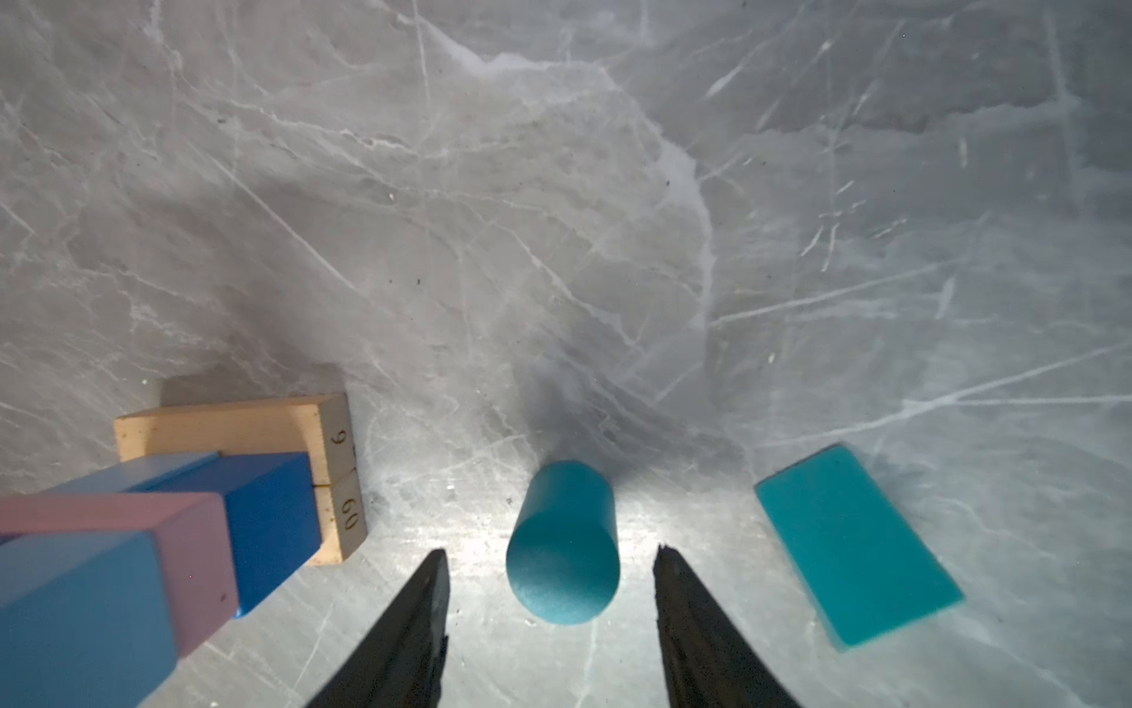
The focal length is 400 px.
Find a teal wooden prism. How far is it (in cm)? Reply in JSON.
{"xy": [858, 546], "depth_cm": 10.6}
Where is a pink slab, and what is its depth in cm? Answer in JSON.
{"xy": [183, 538], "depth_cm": 8.6}
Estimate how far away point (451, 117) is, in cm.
12.4
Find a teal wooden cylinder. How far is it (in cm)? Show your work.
Location: (562, 546)
Endpoints: (507, 548), (617, 538)
Size in the image = √((617 - 507)² + (548 - 538)²) = 110 px
True size ≈ 2.9 cm
Depth = focal length × true size / size in the image = 400 × 2.9 / 110 = 10.5 cm
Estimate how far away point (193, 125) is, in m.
0.134
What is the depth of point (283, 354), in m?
0.139
